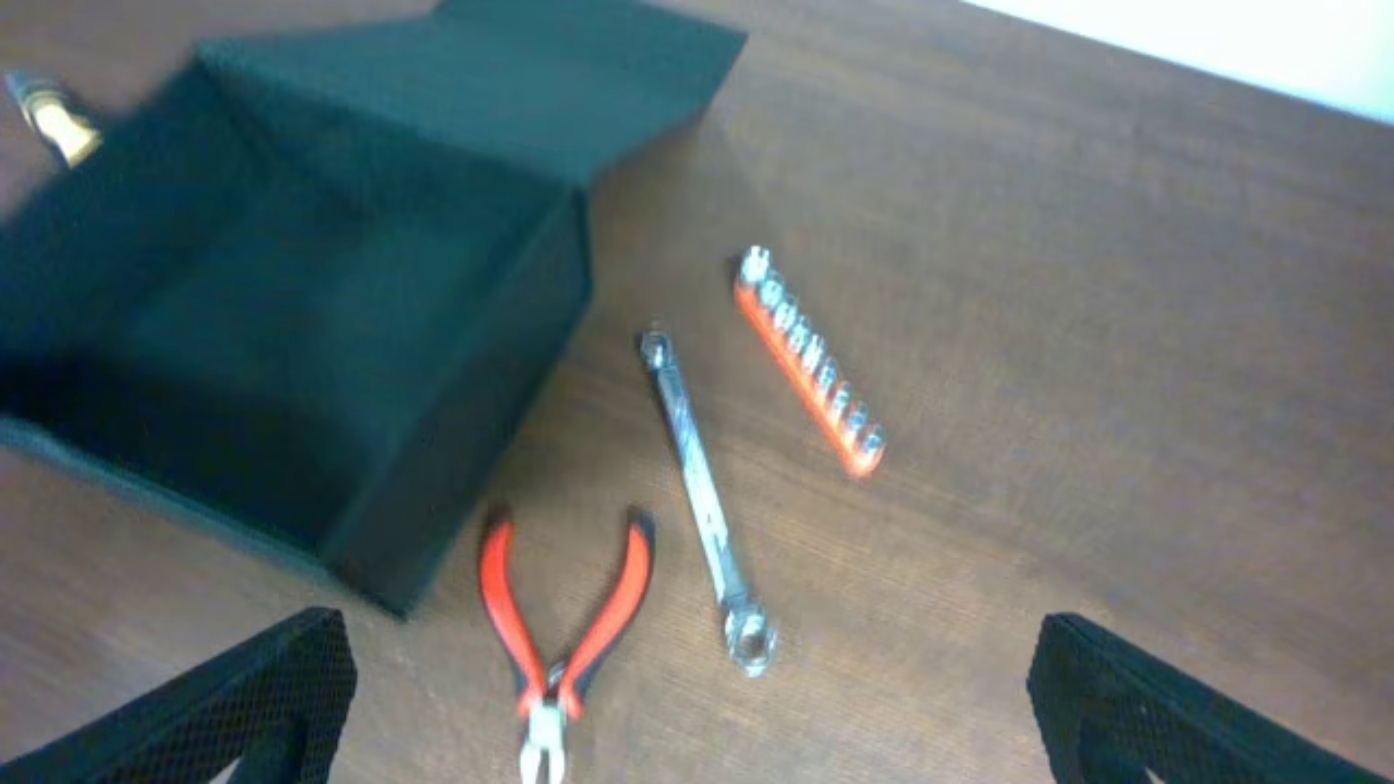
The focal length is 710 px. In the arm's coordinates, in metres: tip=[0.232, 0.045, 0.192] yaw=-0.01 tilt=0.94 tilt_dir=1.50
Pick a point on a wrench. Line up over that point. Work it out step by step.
Wrench: at (752, 634)
Going straight down, the gripper lands at: (651, 738)
Error right in the image ≈ 0.040 m
Error up in the image ≈ 0.039 m
Image right, in the arm's axes = (cos(yaw), sin(yaw)) = (cos(-0.01), sin(-0.01)) = (1.000, -0.010)
Image up, in the arm's axes = (-sin(yaw), cos(yaw)) = (0.010, 1.000)
Move = error right · image right + error up · image up = 0.040 · (1.000, -0.010) + 0.039 · (0.010, 1.000) = (0.040, 0.039) m
Goal = tip + move = (0.232, 0.045) + (0.040, 0.039) = (0.272, 0.084) m
Length of the move = √(0.040² + 0.039²) = 0.056 m
Lined up before moving (within 0.02 m)? 0.056 ≥ 0.02, so no
